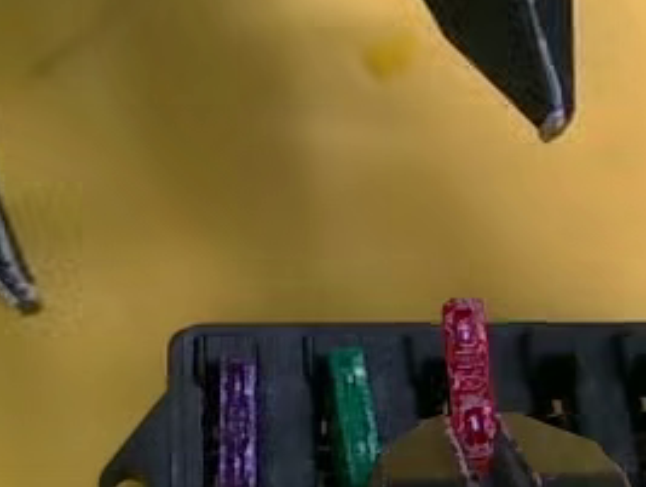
**Question:** From the camera, how far is the green fuse located at x=344, y=420? No need to be exact.
**Answer:** That's 13 centimeters.

**Question:** So how far away from us is the red fuse located at x=463, y=362 in this picture? No need to be exact.
**Answer:** The red fuse located at x=463, y=362 sits about 11 centimeters away.

**Question:** Who's closer to the camera, the fuse box located at x=412, y=376 or the spot at pixel x=68, y=56?
**Answer:** Closer: the fuse box located at x=412, y=376

**Question:** What margin of depth does the spot at pixel x=400, y=197 have over the spot at pixel x=44, y=442? No need to be exact.
**Answer:** It's 3 centimeters farther away.

